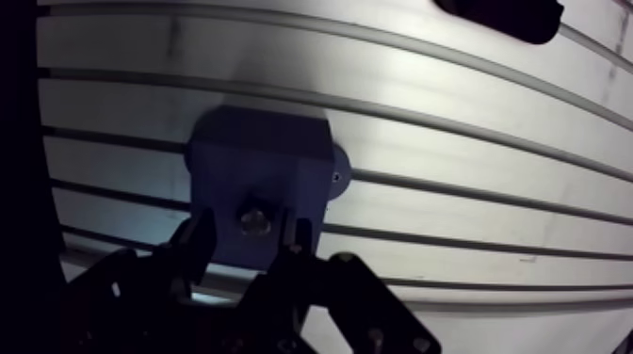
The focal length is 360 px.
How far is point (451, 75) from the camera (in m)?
0.228
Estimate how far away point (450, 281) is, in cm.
31.9
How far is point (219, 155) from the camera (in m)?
0.180
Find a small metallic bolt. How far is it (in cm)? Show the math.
Location: (253, 220)
Edges: (240, 222), (269, 222)
Apparent size = 269 - 240 = 29 px
Real size ≈ 1.6 cm
Distance = focal length * real size / apparent size = 360 * 1.6 / 29 = 19.9 cm
